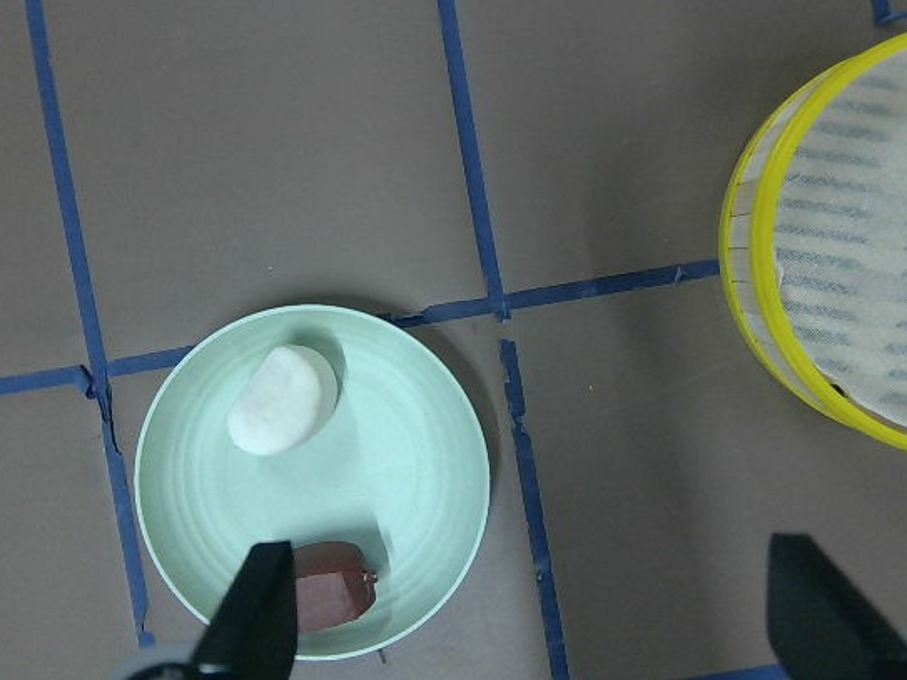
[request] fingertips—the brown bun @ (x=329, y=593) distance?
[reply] 0.293m.
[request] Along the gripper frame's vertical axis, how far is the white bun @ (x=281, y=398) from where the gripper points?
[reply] Down by 0.034m.
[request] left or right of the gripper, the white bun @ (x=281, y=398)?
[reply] Left.
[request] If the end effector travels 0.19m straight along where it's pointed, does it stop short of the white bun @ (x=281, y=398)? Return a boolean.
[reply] True
